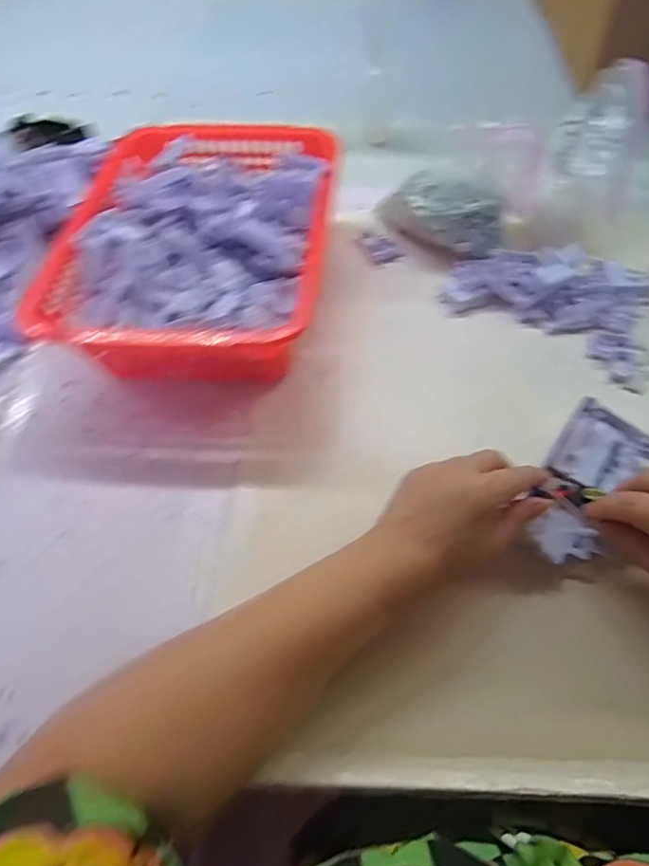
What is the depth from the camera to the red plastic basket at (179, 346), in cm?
52.8
